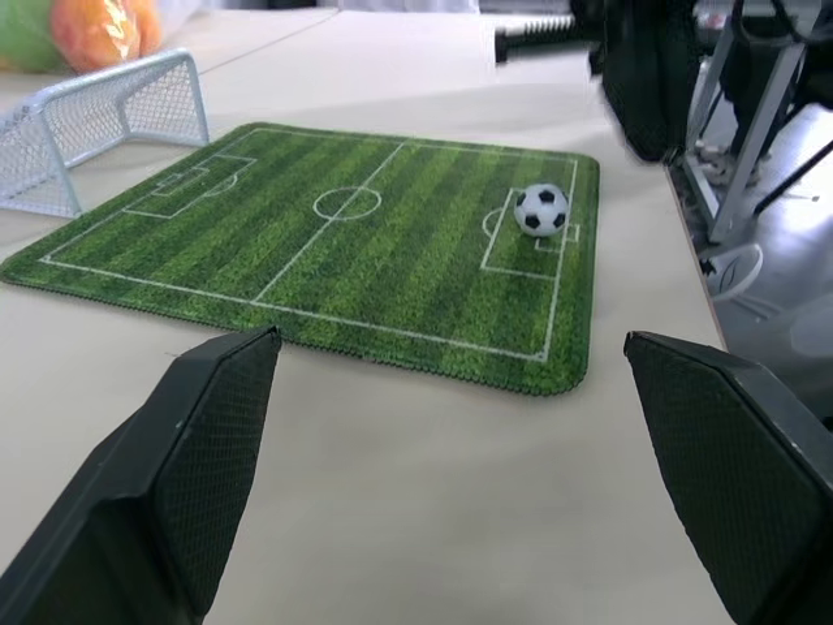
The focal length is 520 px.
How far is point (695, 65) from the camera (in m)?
0.183
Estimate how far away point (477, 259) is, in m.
0.205
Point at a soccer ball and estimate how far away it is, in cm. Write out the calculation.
Location: (542, 207)
Endpoints: (514, 210), (566, 210)
Span in the image = 566 - 514 = 52 px
True span ≈ 2.1 cm
Distance = focal length * true span / span in the image = 520 * 2.1 / 52 = 21.0 cm
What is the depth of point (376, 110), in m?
0.369
